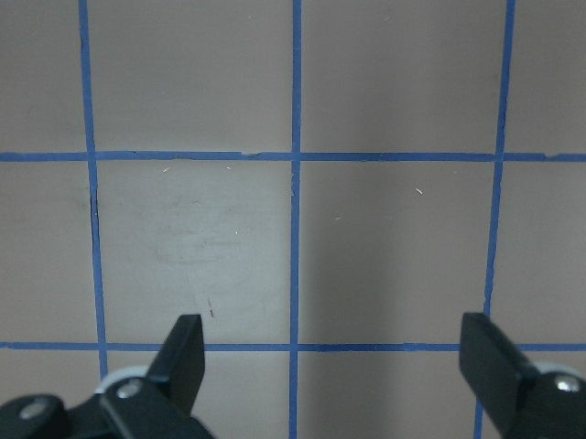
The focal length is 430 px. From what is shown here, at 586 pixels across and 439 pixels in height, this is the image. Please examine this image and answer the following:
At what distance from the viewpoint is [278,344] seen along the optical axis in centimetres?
53.9

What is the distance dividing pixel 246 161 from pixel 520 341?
41.0cm

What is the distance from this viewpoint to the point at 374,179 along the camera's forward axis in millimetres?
509

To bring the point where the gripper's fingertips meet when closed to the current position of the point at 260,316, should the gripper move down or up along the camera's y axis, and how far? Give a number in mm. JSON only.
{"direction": "down", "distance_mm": 85}

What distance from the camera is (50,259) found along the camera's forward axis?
0.521 meters

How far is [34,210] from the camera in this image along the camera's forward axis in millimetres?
512

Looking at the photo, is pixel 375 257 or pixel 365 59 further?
pixel 375 257

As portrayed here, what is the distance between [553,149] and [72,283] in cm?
60.2

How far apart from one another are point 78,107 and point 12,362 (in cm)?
33.3

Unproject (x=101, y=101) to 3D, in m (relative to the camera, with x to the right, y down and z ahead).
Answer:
(-0.230, -0.135, 0.494)

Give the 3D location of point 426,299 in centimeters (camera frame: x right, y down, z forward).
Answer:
(15.6, 10.1, 53.2)

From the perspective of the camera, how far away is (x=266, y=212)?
51.4 cm

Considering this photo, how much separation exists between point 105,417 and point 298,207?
16.84 inches

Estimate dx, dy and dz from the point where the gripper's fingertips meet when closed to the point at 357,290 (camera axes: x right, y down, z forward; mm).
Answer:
(59, 51, 370)

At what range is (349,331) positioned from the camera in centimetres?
53.7

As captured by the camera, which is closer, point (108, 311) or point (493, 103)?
point (493, 103)

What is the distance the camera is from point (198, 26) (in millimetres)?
483

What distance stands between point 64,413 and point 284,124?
17.03 inches

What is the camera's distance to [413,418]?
555mm

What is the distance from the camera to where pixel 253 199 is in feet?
1.680

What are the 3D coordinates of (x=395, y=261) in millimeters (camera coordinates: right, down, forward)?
(116, 53, 524)

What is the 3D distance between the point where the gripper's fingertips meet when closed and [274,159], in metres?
0.365

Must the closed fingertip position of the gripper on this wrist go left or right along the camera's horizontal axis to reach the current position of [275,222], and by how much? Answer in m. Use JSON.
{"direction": "left", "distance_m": 0.042}

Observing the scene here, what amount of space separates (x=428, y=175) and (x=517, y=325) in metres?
0.224
